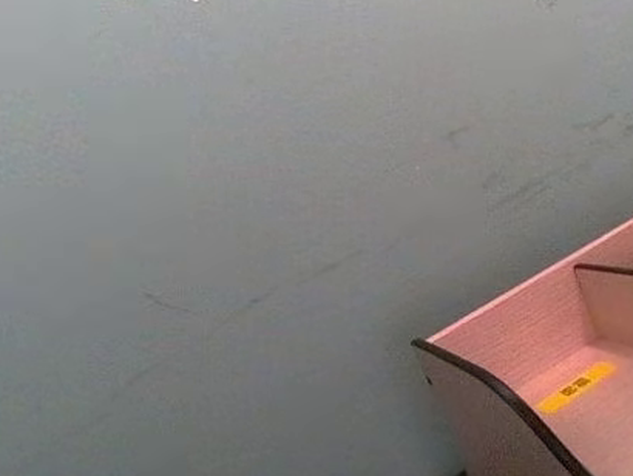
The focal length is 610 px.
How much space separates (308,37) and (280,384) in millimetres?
214

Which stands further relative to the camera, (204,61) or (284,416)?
(284,416)

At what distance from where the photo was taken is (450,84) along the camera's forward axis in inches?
15.39

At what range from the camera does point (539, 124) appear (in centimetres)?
41.2

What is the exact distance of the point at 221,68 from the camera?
355 millimetres

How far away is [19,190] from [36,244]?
0.030 m

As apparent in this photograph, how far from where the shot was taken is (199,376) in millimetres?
378

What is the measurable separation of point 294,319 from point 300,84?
144mm

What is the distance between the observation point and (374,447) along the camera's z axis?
16.46 inches

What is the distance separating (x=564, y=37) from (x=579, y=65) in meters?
0.023

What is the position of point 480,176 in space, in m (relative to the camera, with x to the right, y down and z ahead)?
(0.113, -0.042, 0.409)

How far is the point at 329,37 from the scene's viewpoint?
367 mm

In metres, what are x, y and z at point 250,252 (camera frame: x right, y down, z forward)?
(-0.039, 0.009, 0.375)

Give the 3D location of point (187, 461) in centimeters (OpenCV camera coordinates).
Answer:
(-7.9, 13.8, 38.4)

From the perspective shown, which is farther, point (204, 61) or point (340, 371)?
point (340, 371)

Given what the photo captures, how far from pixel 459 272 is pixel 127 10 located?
25.8 cm

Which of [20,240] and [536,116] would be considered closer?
[20,240]

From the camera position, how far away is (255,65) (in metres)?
0.359

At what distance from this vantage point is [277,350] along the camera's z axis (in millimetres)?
388

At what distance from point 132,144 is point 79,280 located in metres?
0.081

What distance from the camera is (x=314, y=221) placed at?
1.252ft
